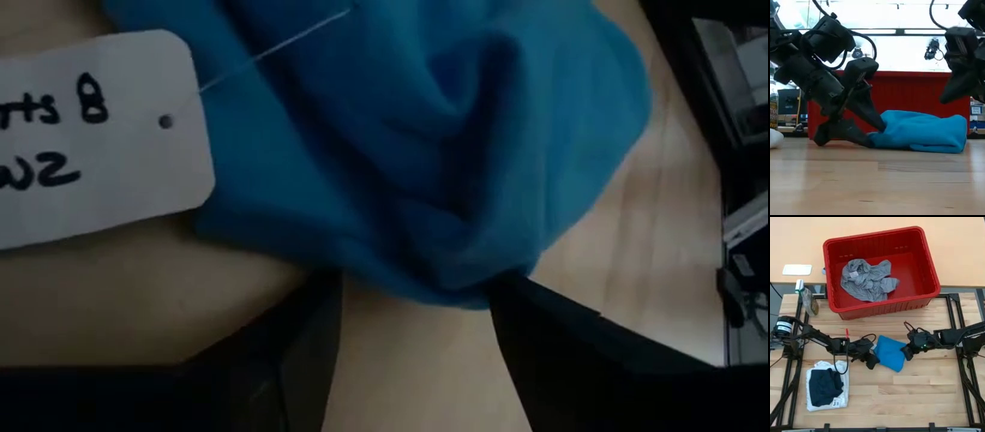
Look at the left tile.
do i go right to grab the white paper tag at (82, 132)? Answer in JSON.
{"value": false}

